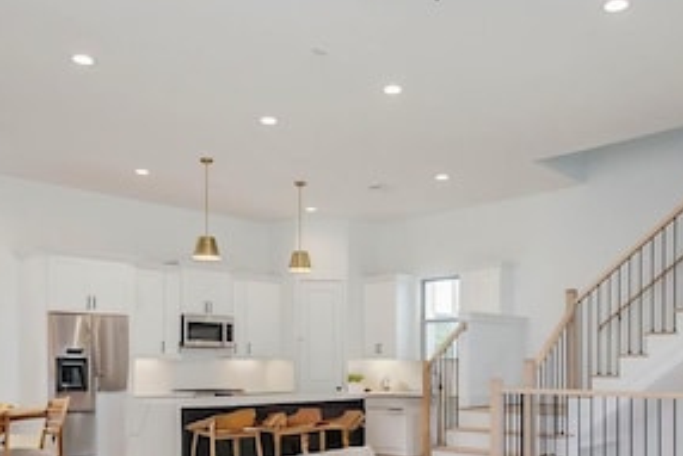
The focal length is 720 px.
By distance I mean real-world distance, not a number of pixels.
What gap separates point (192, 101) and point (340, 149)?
1.60 meters

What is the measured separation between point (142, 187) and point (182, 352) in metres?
1.99

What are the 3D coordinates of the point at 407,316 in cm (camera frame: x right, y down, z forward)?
(87, 119, 940)

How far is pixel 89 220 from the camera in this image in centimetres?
829

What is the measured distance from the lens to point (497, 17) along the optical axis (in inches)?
164

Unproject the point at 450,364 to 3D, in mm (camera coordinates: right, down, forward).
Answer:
(1188, 1497, 7702)

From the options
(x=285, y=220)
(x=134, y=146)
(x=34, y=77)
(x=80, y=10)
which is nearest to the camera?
(x=80, y=10)

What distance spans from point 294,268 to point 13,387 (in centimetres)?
310

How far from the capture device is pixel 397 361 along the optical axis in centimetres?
927

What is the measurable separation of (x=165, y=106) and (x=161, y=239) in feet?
11.7

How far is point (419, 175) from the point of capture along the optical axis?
24.9 feet

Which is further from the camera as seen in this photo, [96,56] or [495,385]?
[495,385]

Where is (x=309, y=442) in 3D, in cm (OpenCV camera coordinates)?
(-35, 241, 783)

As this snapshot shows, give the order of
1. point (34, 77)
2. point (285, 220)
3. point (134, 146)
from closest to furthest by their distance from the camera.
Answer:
point (34, 77) < point (134, 146) < point (285, 220)

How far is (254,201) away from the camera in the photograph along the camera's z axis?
8.75 m

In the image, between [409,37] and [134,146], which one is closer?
[409,37]

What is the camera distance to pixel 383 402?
8.57m

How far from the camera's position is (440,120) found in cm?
591

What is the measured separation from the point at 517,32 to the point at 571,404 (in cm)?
352

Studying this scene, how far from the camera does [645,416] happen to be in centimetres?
673

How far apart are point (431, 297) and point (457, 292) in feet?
1.43

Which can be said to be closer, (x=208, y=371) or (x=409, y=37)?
(x=409, y=37)

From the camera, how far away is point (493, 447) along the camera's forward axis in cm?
587
